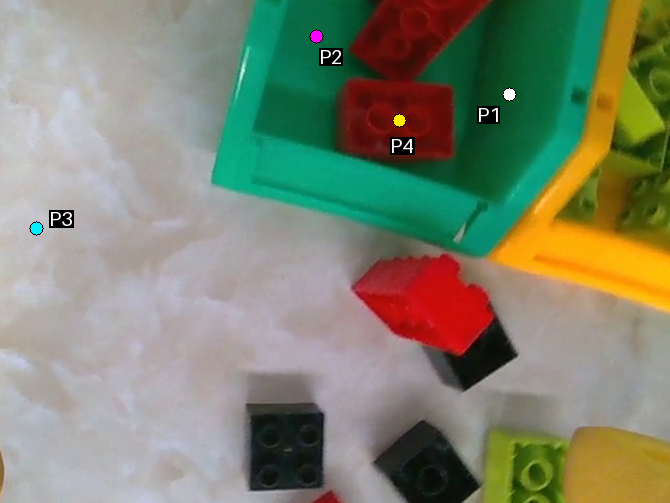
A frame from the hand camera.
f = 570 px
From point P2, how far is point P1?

9.0 cm

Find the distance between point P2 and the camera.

26.3 cm

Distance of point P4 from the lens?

24.9 cm

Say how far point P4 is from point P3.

16.3 cm

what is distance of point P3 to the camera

23.0 cm

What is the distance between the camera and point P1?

24.4 cm

